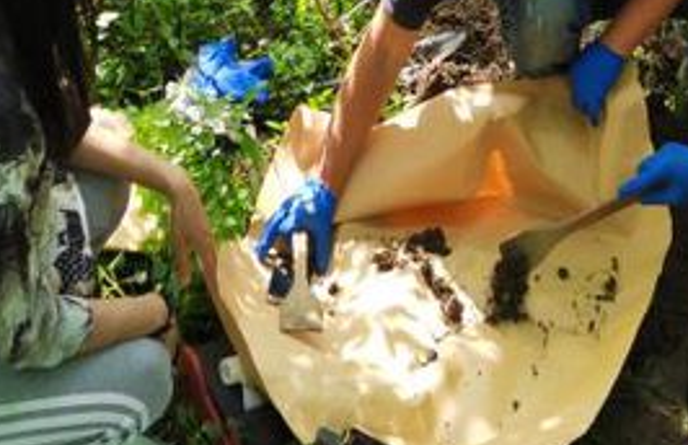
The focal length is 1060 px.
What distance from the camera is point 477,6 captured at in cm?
326

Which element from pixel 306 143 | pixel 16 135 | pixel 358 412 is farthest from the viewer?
pixel 306 143

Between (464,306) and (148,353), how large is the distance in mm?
805

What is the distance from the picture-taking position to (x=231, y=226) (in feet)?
8.92

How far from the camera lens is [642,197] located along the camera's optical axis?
2.44 meters

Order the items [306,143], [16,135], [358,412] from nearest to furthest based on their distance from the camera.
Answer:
[16,135] → [358,412] → [306,143]

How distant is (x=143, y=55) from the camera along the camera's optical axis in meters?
3.14

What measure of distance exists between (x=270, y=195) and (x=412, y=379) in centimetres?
63

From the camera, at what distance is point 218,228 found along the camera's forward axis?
8.89 feet

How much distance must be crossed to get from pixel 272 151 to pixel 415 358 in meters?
0.74

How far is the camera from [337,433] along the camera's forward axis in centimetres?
227

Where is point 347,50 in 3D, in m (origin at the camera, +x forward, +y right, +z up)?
(3.04, 0.01, 0.50)

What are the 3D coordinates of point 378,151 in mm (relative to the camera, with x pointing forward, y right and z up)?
(2674, 89, 181)

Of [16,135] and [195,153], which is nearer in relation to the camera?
[16,135]

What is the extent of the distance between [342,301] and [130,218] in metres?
0.57

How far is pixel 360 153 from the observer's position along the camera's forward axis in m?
2.67

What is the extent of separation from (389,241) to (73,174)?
2.63 ft

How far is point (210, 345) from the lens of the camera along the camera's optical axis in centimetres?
259

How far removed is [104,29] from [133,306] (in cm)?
122

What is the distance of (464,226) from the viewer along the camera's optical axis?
2.72 metres

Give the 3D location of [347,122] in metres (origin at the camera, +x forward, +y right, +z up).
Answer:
(2.59, 0.01, 0.24)

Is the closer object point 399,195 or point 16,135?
point 16,135

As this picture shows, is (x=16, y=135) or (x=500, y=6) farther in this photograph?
(x=500, y=6)
